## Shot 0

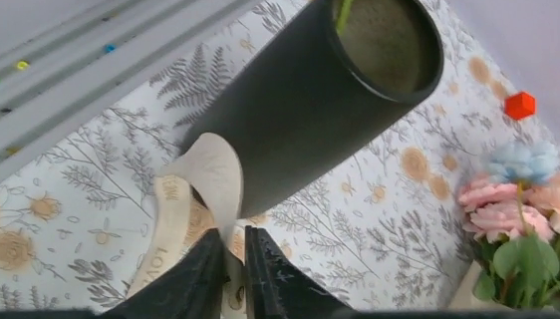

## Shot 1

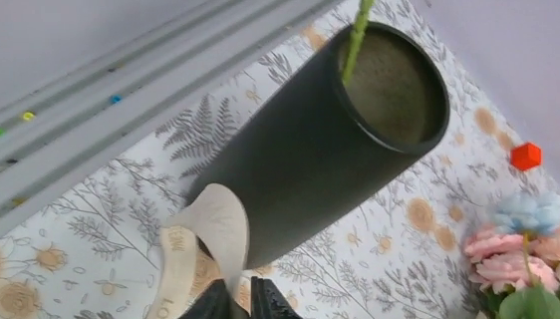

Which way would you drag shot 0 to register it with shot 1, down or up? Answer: down
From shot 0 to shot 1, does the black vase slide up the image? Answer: no
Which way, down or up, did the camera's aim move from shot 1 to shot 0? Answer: down
